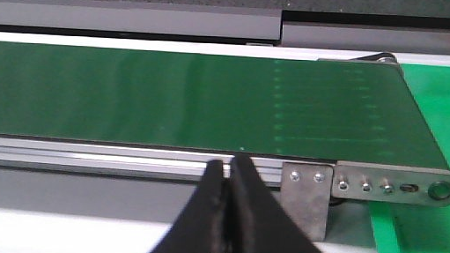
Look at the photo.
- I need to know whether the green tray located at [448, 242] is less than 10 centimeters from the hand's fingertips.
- No
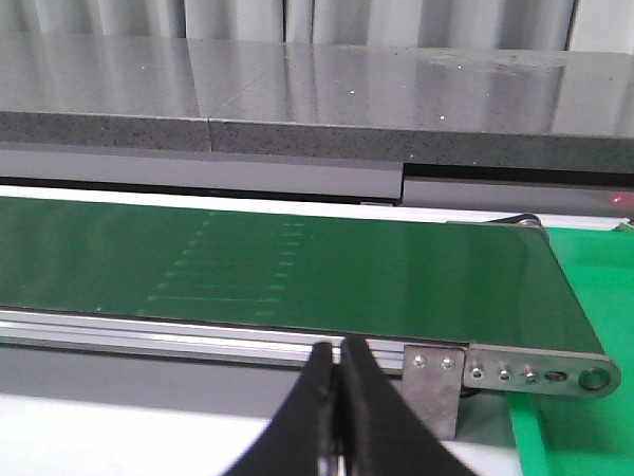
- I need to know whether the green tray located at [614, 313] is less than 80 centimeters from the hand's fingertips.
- Yes
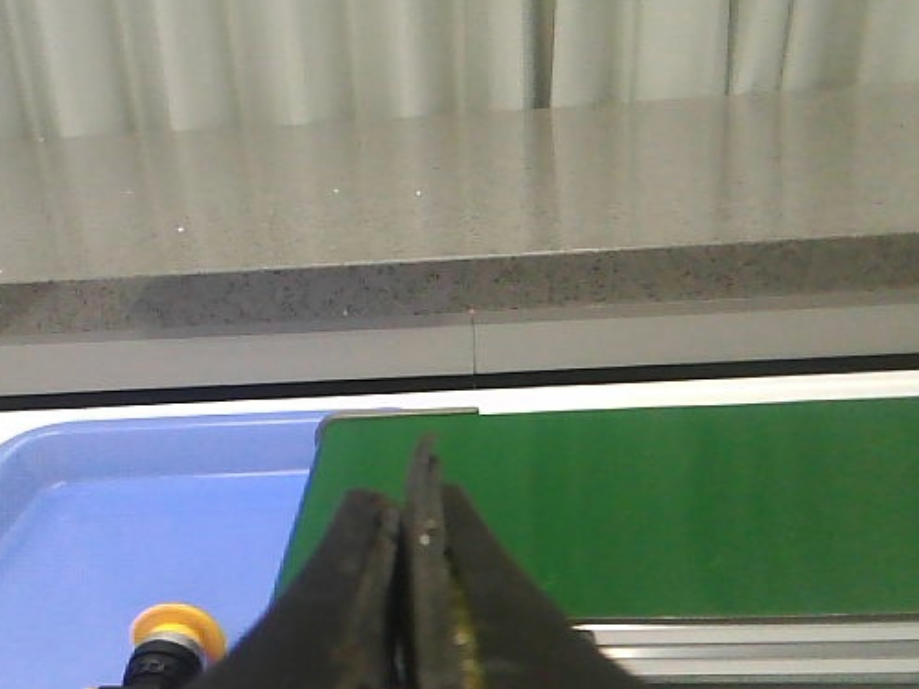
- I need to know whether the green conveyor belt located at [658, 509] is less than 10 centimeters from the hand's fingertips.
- No
